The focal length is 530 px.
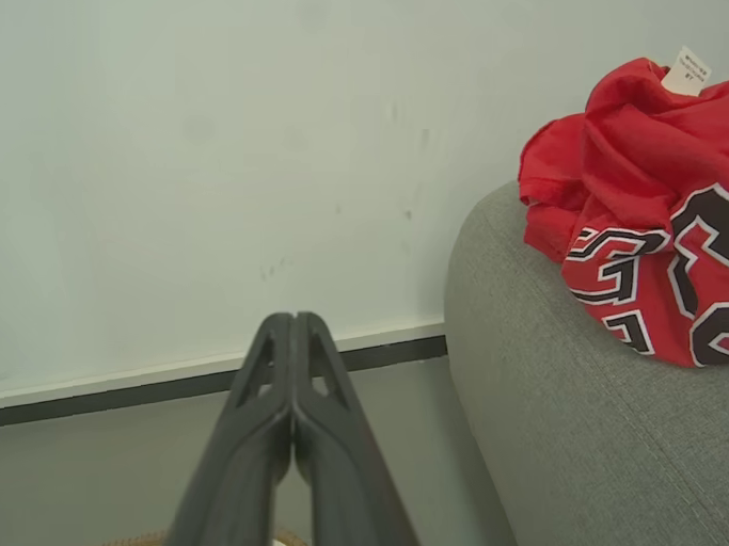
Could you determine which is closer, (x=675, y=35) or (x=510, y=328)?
(x=510, y=328)

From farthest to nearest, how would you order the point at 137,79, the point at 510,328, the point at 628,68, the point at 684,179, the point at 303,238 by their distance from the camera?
1. the point at 303,238
2. the point at 137,79
3. the point at 510,328
4. the point at 628,68
5. the point at 684,179

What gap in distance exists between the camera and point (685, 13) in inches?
23.50

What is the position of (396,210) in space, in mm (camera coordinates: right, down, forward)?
(39, -78, 677)

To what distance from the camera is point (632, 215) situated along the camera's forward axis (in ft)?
0.97

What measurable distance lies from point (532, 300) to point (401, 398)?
15.05 inches

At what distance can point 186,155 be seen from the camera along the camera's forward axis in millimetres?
624

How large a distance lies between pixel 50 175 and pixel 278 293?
32.1 centimetres

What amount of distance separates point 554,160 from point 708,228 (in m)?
0.14

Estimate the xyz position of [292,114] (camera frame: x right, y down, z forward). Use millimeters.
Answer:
(-83, -182, 613)

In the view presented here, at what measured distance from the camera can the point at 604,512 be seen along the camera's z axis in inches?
11.16

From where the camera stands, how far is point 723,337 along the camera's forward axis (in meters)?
0.26

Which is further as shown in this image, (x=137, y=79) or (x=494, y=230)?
(x=137, y=79)

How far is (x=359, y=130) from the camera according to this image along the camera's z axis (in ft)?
2.06

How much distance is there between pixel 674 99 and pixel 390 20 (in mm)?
347

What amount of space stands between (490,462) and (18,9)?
66.5 centimetres

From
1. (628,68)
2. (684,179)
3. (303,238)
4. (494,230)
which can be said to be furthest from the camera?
(303,238)

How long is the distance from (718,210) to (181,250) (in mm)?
584

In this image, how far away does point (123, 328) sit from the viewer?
0.73m

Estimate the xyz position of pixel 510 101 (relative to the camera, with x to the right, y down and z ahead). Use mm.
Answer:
(163, -192, 627)

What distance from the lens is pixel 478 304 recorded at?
1.553 feet

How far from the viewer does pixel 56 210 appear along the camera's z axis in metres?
0.64
